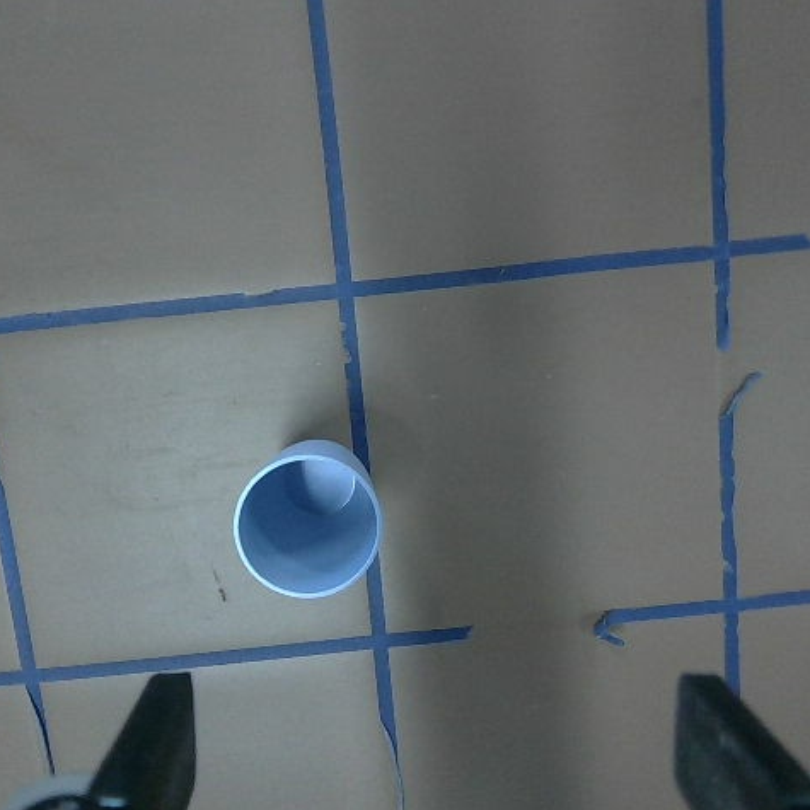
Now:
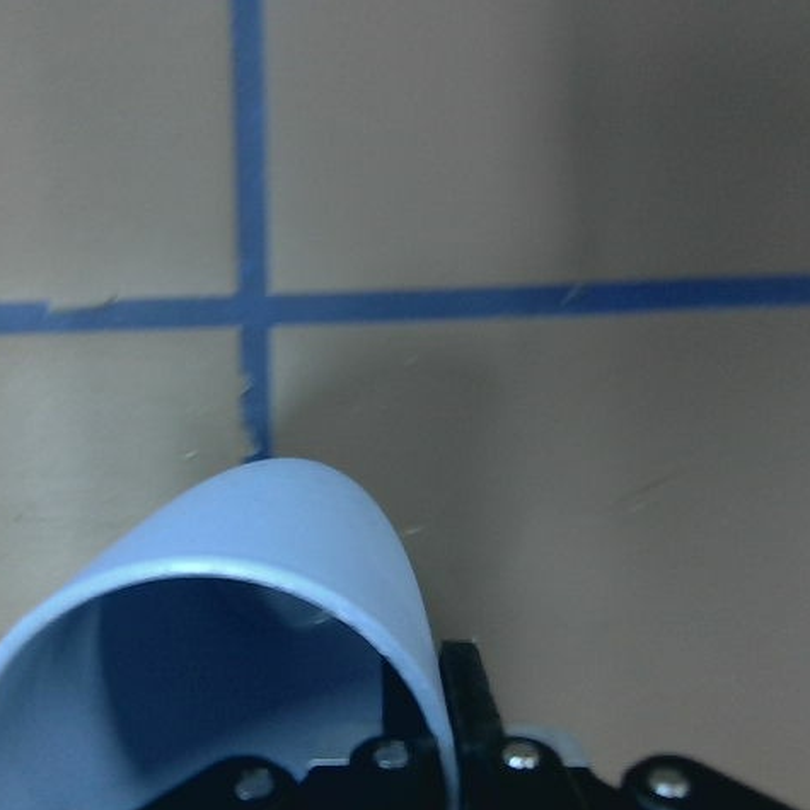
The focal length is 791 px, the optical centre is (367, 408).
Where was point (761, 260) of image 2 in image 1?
[596, 247]
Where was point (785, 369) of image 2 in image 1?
[615, 301]
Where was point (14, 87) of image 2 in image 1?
[226, 190]
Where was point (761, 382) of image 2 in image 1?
[603, 309]
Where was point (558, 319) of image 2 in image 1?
[497, 284]
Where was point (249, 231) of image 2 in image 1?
[341, 251]
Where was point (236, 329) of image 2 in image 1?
[336, 301]
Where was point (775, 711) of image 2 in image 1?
[632, 486]
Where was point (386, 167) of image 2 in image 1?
[406, 215]
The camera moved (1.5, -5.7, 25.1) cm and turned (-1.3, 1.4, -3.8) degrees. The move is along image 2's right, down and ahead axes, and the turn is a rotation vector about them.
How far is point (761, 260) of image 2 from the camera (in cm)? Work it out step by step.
In image 1: (596, 247)
Lens distortion: small
Corrected for the turn = (596, 247) rotated by (1.3, -1.4, 3.8) degrees = (587, 244)
Parallax in x = 587 − 761 = -174 px
Pixels from centre = 587 − 367 = 220 px
Depth = (focal length × move right − pixels from centre × move ahead) / parallax = (791 × 1.5 − 220 × 25.1) / (-174) = (1186.5 − 5522) / (-174) = -4335.5 / (-174) = 24.9 cm
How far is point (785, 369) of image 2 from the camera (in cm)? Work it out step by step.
In image 1: (615, 301)
Lens distortion: small
Corrected for the turn = (615, 301) rotated by (1.3, -1.4, 3.8) degrees = (602, 300)
Parallax in x = 602 − 785 = -183 px
Pixels from centre = 602 − 367 = 235 px
Depth = (focal length × move right − pixels from centre × move ahead) / parallax = (791 × 1.5 − 235 × 25.1) / (-183) = (1186.5 − 5898.5) / (-183) = -4712 / (-183) = 25.7 cm
